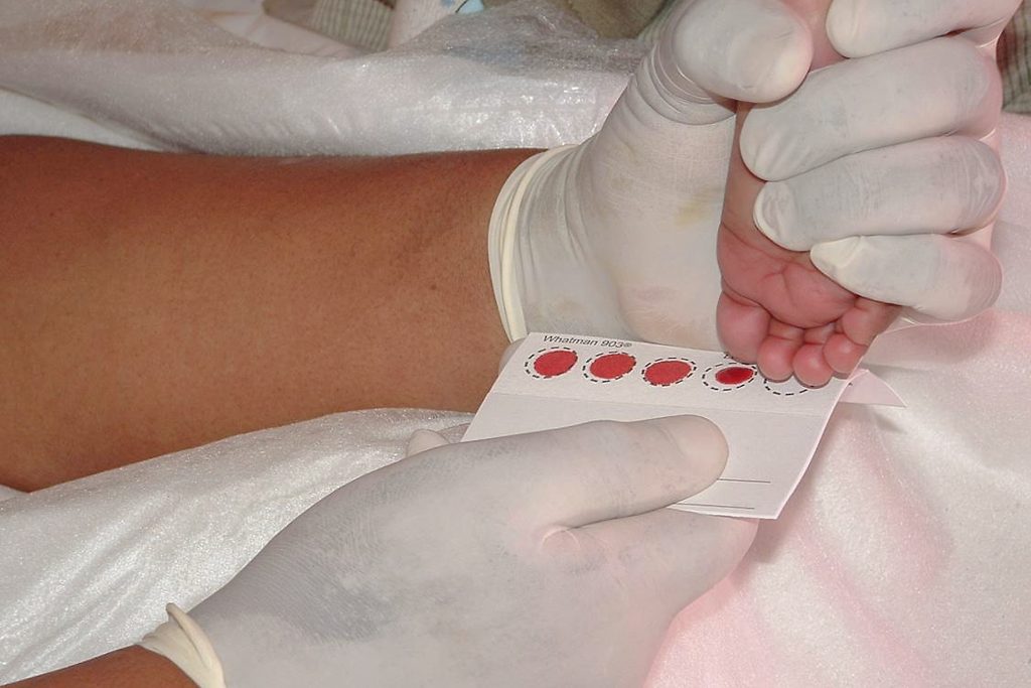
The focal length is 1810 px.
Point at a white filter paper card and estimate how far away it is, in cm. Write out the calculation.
Position in the image: (677, 389)
Edge pixels: (500, 377), (899, 404)
Span in the image = √((899 − 500)² + (404 − 377)²) = 400 px
Physical span ≈ 9.5 cm
Depth = focal length × physical span ÷ span in the image = 1810 × 9.5 ÷ 400 = 43.0 cm
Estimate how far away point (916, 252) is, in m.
0.392
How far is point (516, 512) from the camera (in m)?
0.392
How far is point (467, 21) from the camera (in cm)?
56.7
